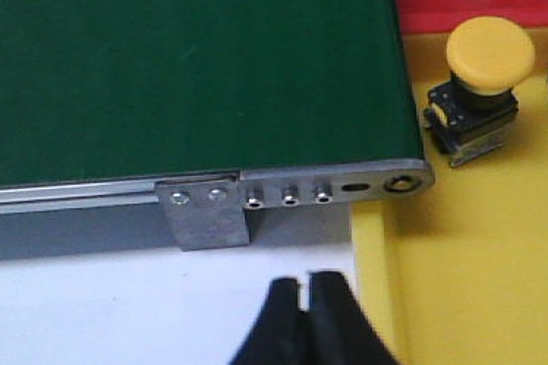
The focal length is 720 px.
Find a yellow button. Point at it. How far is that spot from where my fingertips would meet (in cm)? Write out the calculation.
Where the fingertips would meet: at (322, 332), depth ≈ 11.7 cm
Yellow button: at (490, 52), depth ≈ 30.9 cm
Forward = object depth − fingertip depth = 30.9 − 11.7 = 19.2 cm
Right of the fingertips ≈ 7.6 cm
Down from the fingertips ≈ -6.7 cm
Straight-line distance = √(forward² + right² + down²) = √(19.2² + 7.6² + (-6.7)²) = 21.7 cm
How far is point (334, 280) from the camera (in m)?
0.11
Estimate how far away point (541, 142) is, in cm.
37.4
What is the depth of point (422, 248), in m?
0.35
